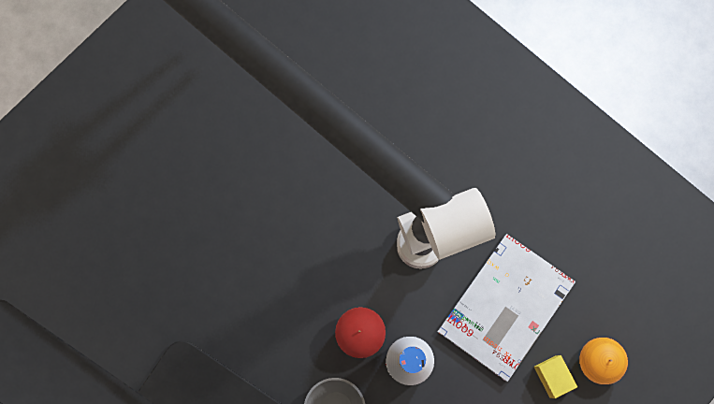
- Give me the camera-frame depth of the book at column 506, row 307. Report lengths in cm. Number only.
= 111.4
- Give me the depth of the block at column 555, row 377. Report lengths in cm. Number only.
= 107.1
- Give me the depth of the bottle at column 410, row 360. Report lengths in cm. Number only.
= 89.1
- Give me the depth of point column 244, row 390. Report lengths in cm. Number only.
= 110.6
